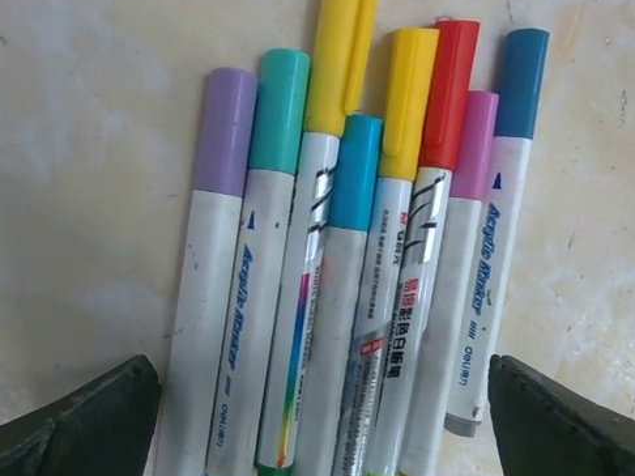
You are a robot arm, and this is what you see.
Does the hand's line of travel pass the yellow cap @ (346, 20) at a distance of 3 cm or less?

nope

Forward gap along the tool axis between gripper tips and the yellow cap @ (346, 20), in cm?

6.3 cm

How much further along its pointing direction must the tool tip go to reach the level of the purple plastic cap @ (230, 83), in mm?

47 mm

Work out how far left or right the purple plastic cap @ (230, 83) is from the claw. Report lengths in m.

0.023 m left

